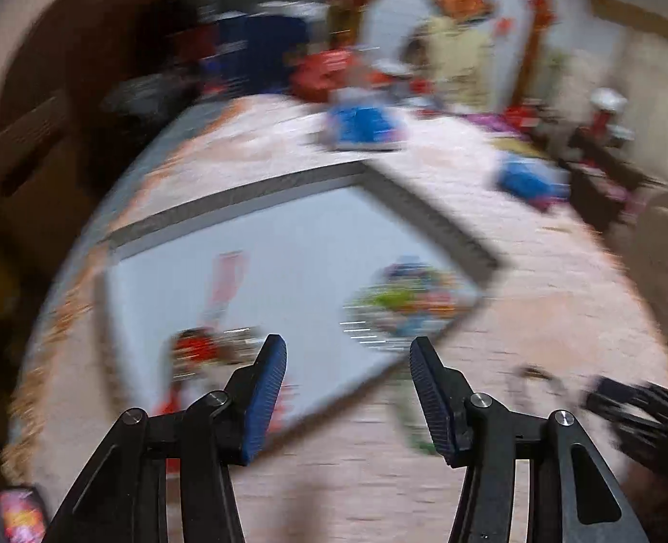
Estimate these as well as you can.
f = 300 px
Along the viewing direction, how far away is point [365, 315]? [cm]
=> 23.8cm.
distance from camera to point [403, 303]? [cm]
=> 24.6cm.
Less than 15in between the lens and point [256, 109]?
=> Nope.
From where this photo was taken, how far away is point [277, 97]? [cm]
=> 69.4cm.
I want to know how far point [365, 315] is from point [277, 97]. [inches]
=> 27.7in.
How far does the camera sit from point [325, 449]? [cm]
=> 16.4cm.
